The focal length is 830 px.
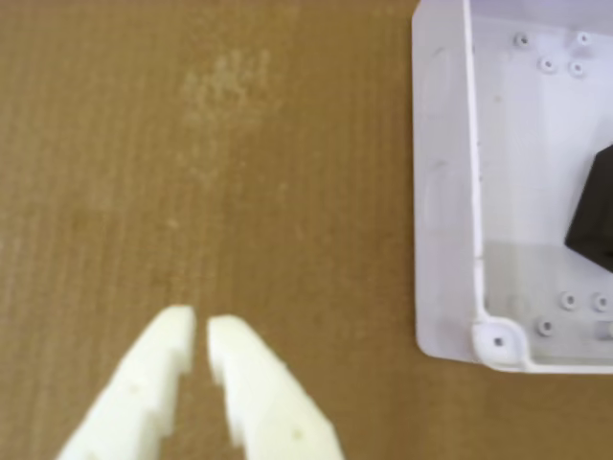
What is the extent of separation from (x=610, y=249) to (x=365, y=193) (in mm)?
73

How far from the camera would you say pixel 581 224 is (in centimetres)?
24.4

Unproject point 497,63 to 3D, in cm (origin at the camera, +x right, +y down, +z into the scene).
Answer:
(6.1, -5.1, 26.7)

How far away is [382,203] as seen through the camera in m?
0.25

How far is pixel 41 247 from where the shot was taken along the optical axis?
0.23 m

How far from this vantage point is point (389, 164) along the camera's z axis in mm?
251

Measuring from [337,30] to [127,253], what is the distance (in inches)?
3.93

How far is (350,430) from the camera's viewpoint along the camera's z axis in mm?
225

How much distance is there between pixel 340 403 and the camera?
227 millimetres

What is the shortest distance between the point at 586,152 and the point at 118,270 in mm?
150

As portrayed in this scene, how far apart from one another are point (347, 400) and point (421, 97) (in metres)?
0.09

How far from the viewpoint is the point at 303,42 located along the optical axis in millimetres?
262

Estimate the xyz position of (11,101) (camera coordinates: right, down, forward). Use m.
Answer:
(-0.089, -0.035, 0.244)

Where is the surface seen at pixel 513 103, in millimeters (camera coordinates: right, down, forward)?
(66, -37, 263)

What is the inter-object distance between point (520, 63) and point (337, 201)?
80 mm

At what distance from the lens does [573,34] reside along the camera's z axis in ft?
0.90

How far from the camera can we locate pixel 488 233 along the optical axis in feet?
0.81

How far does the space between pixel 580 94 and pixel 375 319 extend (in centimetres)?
10.4
